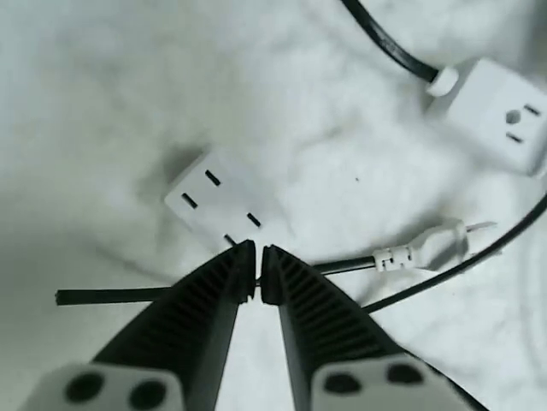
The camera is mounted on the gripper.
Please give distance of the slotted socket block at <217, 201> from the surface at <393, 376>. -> 8.7 centimeters
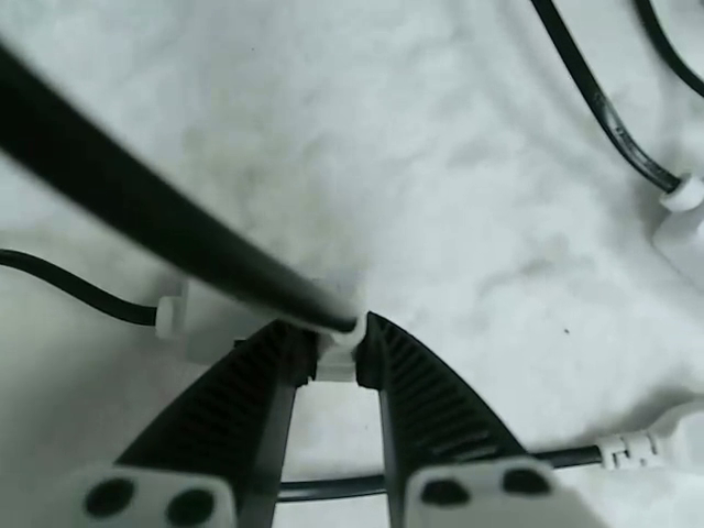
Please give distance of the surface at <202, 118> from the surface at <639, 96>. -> 12.9 centimeters
